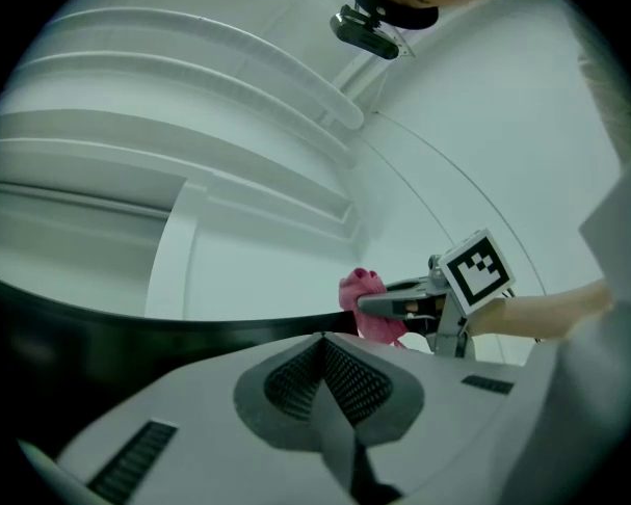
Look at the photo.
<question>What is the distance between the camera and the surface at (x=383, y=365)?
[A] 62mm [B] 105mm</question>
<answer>A</answer>
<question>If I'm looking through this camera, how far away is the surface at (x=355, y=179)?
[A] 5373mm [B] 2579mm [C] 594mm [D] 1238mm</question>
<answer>D</answer>
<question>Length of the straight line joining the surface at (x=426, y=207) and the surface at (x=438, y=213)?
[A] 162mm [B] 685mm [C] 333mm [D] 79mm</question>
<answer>D</answer>
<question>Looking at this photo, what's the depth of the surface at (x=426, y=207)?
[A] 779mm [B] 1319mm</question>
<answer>A</answer>
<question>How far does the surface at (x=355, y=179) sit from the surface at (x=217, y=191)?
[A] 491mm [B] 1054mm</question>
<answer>B</answer>
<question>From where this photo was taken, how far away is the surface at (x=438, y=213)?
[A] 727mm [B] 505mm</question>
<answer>A</answer>
